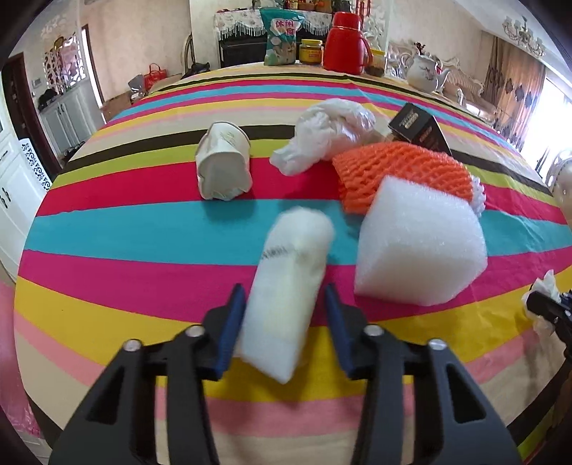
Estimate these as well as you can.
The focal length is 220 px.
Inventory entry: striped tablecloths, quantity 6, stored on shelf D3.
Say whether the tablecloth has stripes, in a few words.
Yes, it has stripes.
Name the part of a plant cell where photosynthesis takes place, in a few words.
The chloroplast.
I'd like the distance from the camera to the white roll located at [286, 286]. No need to be exact. Tell me briefly.
It's roughly 105 millimetres from the lens.
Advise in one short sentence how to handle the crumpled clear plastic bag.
Pinch it gently by a loose fold so that it doesn't tear or slip.
Find the depth of the spot at [410, 101]. No need to be exact. Tell me briefly.
Roughly 428 millimetres from the viewpoint.
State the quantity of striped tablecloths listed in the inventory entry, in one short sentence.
The entry lists 6 striped tablecloths.
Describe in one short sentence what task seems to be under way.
A gripper seems to be picking up or placing a pale object on a table.
